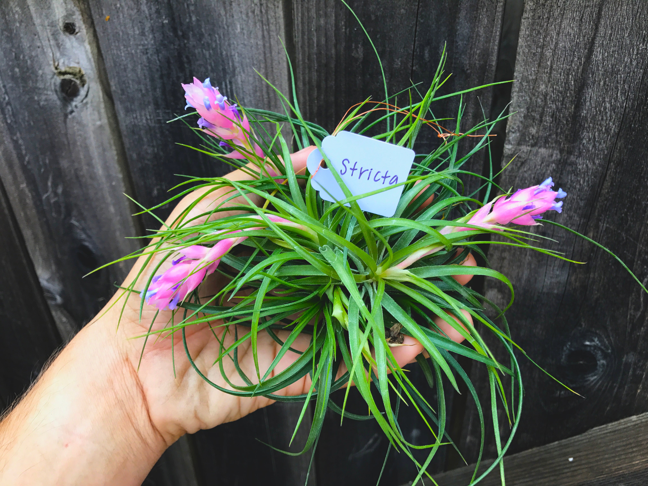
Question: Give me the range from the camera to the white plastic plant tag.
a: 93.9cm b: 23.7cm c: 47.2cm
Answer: b

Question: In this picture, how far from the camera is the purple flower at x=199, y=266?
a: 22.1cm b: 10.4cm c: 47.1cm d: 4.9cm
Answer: a

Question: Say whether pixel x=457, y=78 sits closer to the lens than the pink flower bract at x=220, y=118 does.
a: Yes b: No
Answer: b

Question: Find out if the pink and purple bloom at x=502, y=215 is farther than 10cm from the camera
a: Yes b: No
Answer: a

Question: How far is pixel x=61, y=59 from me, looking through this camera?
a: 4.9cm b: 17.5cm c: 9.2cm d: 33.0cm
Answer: d

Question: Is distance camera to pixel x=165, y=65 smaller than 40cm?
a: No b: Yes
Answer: b

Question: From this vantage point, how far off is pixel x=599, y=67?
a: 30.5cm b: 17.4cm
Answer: a

